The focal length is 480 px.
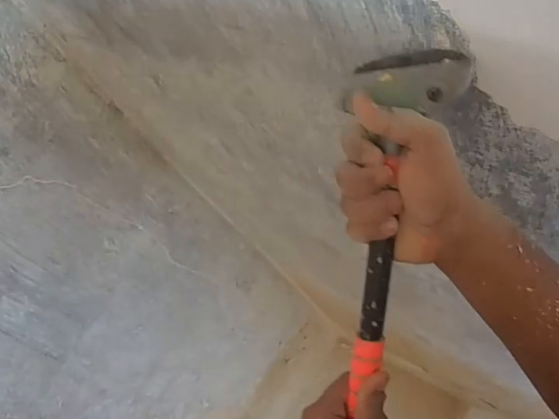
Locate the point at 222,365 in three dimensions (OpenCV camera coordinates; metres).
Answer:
(-0.193, 0.517, 1.541)

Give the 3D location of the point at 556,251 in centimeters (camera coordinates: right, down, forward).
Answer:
(26.1, 3.9, 40.1)

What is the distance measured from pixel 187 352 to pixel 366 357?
3.796ft

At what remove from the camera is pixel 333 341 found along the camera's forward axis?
2.054m

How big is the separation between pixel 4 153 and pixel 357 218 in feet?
2.478

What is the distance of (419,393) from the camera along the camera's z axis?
5.671 ft

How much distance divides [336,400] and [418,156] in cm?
20.1

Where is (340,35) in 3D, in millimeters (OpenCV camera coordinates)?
(45, -131, 343)

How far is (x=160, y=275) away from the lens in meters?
1.211

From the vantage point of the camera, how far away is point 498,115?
310mm

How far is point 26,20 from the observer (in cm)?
72.8

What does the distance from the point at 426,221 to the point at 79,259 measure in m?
0.901

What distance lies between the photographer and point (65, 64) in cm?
82.8

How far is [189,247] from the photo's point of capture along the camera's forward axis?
124.4 cm

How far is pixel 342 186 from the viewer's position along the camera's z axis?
1.074 ft

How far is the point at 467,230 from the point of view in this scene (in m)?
0.299
